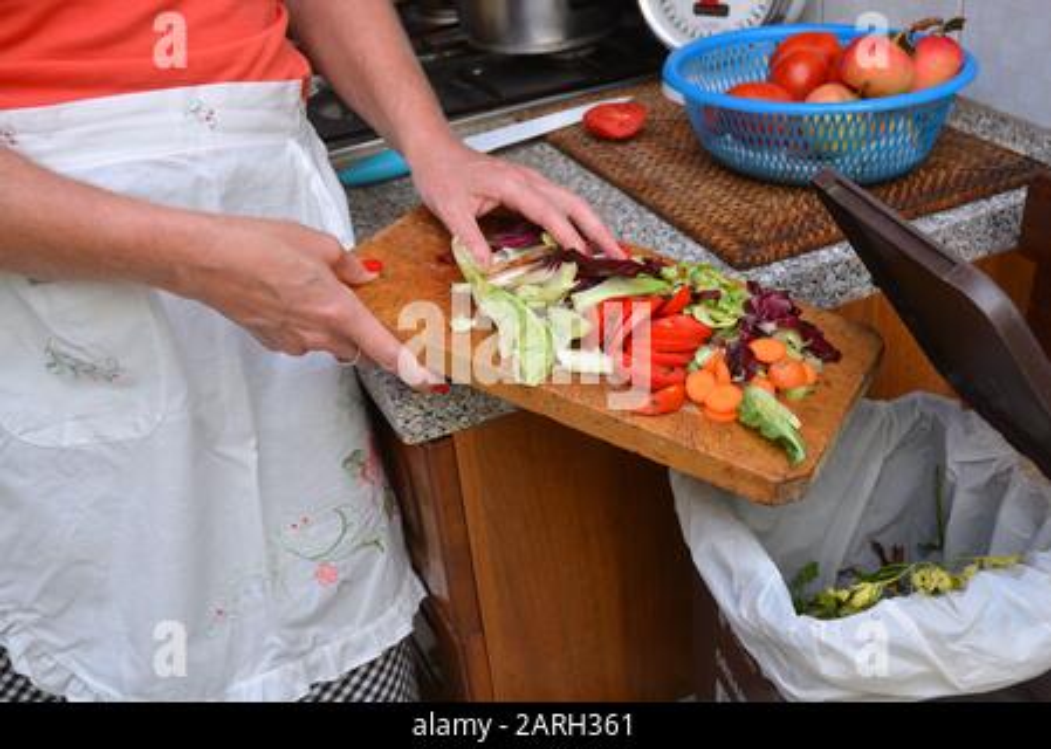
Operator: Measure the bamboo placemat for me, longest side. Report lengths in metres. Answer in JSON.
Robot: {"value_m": 0.44}
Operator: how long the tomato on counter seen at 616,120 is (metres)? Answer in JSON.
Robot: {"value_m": 0.06}
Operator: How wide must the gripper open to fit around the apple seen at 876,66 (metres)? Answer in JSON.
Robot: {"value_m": 0.07}
